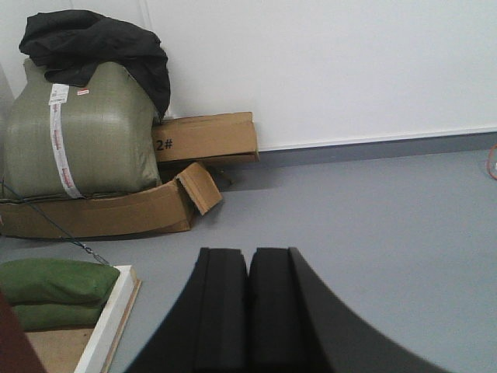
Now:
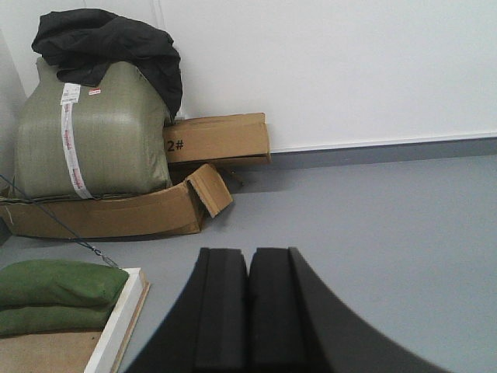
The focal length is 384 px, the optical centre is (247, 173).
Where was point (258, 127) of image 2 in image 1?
[246, 126]
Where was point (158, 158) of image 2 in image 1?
[147, 157]
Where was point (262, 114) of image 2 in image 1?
[250, 113]
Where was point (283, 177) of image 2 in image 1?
[272, 175]
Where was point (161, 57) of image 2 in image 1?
[148, 58]
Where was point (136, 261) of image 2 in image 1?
[126, 259]
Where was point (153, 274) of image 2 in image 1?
[144, 272]
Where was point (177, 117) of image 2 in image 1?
[165, 117]
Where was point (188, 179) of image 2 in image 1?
[177, 178]
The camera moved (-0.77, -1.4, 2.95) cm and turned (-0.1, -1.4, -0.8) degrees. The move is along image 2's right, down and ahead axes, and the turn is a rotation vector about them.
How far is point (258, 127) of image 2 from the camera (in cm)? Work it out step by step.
Match in image 1: (246, 126)
Lens distortion: small
With the camera's turn undone = (246, 126) rotated by (0.1, 1.4, 0.8) degrees = (256, 125)
Disparity in x = 256 - 258 = -2 px, too small to triangulate
Depth by eye ~ 176.0 cm
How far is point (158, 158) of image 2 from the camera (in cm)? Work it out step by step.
Match in image 1: (147, 157)
Lens distortion: small
With the camera's turn undone = (147, 157) rotated by (0.1, 1.4, 0.8) degrees = (157, 155)
Disparity in y = 155 - 158 = -3 px, too small to triangulate
Depth by eye ~ 157.7 cm
